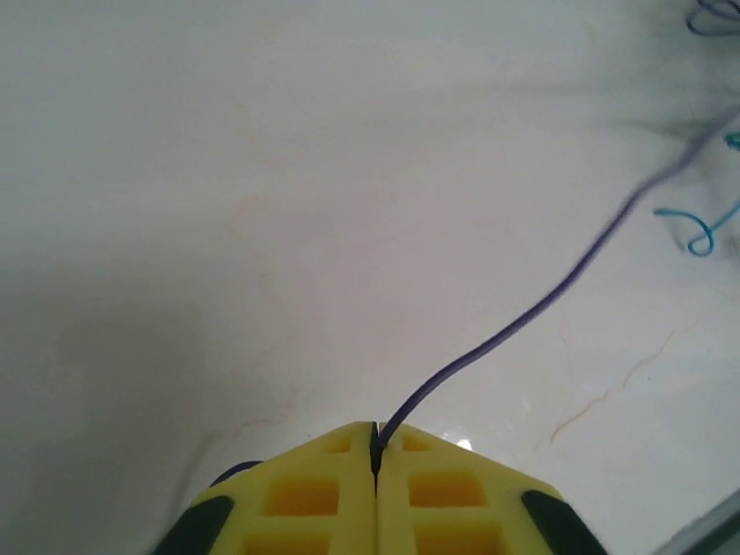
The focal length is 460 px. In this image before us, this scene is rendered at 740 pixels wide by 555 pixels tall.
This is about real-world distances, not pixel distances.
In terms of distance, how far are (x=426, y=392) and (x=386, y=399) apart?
13mm

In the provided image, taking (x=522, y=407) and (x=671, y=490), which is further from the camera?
(x=671, y=490)

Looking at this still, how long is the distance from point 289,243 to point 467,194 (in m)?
0.073

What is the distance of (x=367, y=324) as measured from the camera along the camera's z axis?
14.7cm

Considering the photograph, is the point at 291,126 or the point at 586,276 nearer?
the point at 291,126

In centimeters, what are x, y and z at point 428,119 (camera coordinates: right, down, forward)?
(2.1, -5.8, 16.8)

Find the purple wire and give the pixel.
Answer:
[544,302]

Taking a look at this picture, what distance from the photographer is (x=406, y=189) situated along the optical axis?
0.160 meters

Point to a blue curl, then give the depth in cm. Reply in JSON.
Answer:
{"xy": [705, 230], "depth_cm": 24.0}

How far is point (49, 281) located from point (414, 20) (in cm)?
14.9

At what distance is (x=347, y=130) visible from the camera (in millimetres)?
152

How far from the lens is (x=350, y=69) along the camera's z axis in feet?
0.511

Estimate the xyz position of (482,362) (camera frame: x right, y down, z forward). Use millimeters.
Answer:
(41, 31, 166)

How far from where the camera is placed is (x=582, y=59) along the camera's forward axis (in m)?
0.211

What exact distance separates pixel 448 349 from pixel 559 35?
0.155 m

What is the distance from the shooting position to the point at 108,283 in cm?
11.6

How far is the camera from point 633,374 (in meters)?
0.202

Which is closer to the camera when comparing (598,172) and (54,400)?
(54,400)

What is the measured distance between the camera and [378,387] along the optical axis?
146mm
